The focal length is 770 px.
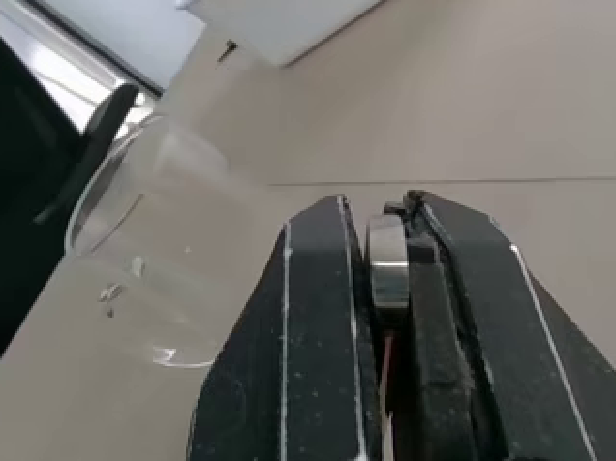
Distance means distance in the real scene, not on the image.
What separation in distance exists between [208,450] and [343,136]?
373 mm

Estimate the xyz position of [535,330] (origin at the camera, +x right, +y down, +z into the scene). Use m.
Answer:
(0.020, 0.009, 0.068)

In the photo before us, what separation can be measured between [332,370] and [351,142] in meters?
0.361

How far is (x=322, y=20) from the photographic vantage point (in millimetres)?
488

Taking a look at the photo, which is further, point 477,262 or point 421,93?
point 421,93

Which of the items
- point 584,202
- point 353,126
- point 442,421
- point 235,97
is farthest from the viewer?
point 235,97

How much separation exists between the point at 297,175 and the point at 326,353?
385mm

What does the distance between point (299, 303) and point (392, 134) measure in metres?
0.327

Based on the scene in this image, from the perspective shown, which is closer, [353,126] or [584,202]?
[584,202]

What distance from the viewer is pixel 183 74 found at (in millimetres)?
733

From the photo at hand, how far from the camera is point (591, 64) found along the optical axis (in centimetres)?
30.1

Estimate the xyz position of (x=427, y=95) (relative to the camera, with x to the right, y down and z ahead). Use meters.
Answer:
(0.060, -0.069, 0.385)

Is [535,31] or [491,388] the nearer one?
[491,388]

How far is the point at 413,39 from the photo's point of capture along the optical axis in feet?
1.397

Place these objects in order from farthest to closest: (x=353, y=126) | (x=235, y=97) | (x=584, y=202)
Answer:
1. (x=235, y=97)
2. (x=353, y=126)
3. (x=584, y=202)

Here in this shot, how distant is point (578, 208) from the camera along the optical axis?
0.883 feet

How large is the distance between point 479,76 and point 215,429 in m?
0.321

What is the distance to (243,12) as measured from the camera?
497mm

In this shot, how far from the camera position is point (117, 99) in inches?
41.09

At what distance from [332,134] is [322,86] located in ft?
0.191

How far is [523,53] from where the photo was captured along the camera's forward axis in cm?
34.1

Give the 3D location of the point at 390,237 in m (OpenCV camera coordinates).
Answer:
(0.008, 0.001, 0.078)

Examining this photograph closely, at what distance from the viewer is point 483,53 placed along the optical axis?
0.366 meters
